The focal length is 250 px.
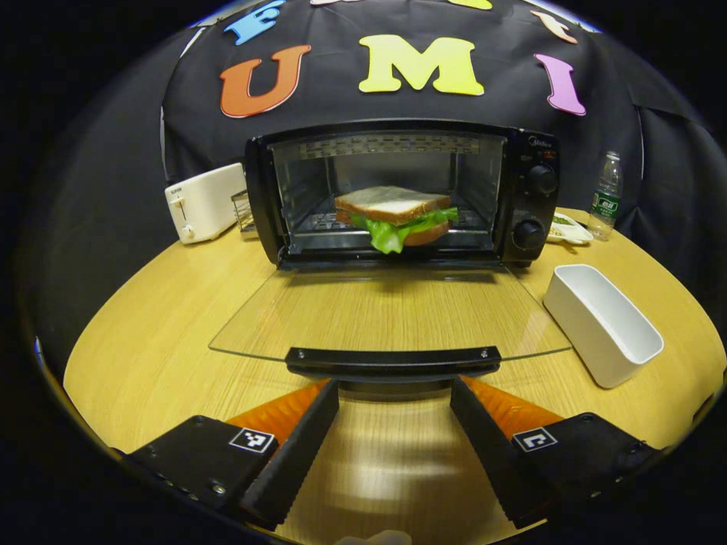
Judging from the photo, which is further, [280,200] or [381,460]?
[280,200]

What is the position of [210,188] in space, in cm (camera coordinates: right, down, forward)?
(-31.2, -18.9, 39.8)

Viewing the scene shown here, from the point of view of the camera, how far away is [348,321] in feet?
0.737

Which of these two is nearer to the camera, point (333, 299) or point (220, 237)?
point (333, 299)

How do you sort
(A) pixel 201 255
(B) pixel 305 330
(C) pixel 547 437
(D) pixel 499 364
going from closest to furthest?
(C) pixel 547 437, (D) pixel 499 364, (B) pixel 305 330, (A) pixel 201 255

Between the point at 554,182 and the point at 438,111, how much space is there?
18.17 inches

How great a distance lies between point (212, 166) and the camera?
578 mm

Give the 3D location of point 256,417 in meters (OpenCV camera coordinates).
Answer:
(-0.054, 0.076, 0.090)

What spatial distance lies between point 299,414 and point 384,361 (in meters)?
0.062

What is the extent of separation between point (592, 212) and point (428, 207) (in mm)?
385

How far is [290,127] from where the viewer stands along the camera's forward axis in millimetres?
521

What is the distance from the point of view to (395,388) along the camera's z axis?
0.137 m

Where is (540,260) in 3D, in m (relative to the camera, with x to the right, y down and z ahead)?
(0.242, -0.020, 0.275)

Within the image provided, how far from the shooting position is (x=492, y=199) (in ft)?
0.752

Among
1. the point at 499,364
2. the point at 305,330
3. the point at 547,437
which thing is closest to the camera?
the point at 547,437

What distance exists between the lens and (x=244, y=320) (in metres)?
0.236

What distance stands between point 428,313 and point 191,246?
1.658ft

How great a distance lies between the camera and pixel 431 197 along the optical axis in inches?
9.59

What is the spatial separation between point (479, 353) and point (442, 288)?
0.409ft

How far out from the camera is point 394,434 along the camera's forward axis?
0.406ft

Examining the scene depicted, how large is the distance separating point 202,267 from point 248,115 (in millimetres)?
506

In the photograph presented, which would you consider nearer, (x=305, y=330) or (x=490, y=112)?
(x=305, y=330)

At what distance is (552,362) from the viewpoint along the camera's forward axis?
144 mm
